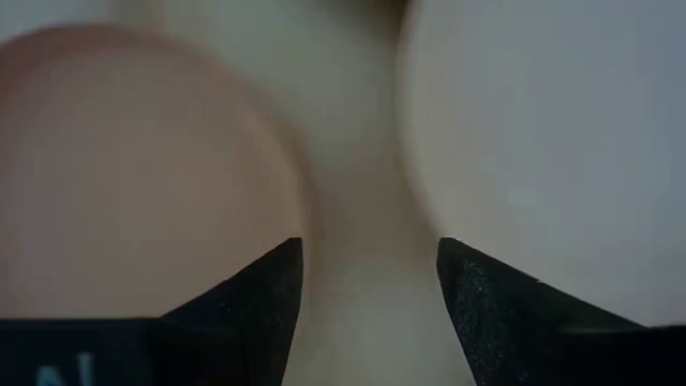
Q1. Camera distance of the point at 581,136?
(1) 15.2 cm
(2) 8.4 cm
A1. 1

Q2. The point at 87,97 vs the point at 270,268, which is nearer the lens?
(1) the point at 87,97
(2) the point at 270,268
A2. 2

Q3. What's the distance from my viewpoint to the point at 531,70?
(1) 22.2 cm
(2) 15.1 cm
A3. 2

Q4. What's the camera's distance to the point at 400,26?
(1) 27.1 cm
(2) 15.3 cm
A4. 2

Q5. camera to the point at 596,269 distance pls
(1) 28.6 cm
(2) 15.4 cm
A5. 2

